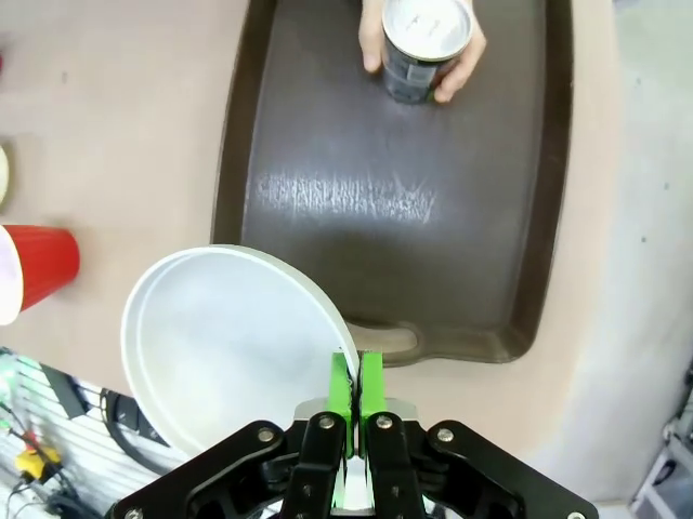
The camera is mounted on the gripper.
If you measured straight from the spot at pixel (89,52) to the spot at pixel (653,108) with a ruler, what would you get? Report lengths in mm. 1537 millimetres
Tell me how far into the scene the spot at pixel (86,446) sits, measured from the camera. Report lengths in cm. 58.5 centimetres
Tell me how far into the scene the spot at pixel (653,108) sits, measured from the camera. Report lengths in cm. 99.9 centimetres
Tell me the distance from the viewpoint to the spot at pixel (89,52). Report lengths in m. 0.314 metres
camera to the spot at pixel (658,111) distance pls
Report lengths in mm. 1002 millimetres
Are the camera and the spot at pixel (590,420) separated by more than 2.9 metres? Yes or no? no
